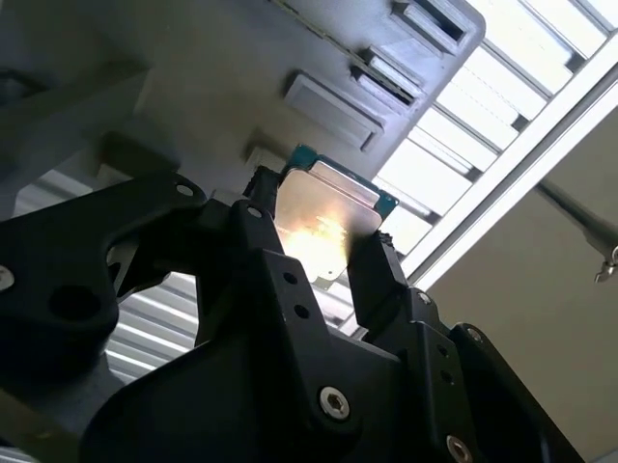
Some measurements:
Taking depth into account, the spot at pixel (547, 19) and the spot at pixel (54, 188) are 0.31 m apart.
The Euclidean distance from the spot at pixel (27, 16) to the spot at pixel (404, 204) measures 0.24 m.
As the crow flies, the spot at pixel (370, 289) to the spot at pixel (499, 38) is 0.17 m.
